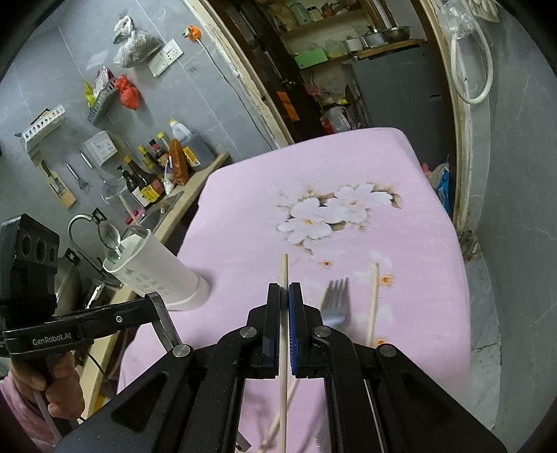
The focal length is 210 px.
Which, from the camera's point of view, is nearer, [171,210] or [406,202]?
[406,202]

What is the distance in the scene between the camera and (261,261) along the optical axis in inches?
11.82

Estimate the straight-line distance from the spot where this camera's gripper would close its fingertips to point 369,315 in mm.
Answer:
101

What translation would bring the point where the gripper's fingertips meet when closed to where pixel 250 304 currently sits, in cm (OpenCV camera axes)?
(-3.8, 5.0, 12.4)

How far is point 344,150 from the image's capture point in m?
0.389

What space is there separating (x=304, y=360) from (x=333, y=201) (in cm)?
28.1

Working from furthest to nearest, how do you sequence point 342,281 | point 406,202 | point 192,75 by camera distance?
point 192,75, point 406,202, point 342,281

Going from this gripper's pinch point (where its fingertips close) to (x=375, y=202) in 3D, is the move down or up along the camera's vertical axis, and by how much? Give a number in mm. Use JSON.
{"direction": "up", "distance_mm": 81}

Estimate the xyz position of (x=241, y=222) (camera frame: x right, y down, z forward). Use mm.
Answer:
(-73, -23, 396)

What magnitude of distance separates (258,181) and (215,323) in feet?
1.023

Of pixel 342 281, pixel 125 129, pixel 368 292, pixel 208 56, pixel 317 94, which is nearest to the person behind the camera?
pixel 368 292

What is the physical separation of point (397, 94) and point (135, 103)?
1.198 metres

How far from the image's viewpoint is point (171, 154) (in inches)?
29.24

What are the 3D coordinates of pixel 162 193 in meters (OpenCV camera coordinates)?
(-0.531, -0.185, 0.848)

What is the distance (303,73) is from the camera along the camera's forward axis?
4.868 feet

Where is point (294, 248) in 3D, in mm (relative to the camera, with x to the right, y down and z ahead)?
(19, 19, 286)

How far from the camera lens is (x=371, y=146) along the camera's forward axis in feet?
1.175

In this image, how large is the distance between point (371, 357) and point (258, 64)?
2.955ft

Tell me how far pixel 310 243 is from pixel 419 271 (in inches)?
5.64

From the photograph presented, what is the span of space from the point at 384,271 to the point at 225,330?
19.7cm

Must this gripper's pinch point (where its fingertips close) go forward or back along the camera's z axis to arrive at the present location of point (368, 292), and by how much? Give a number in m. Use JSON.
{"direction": "forward", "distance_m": 0.063}

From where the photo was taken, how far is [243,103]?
2.164 feet

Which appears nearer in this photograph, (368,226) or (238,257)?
(368,226)

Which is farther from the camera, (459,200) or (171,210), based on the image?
(459,200)

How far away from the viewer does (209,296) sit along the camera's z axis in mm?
302

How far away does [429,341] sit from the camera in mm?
131

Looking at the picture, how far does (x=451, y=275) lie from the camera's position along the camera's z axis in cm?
15.8
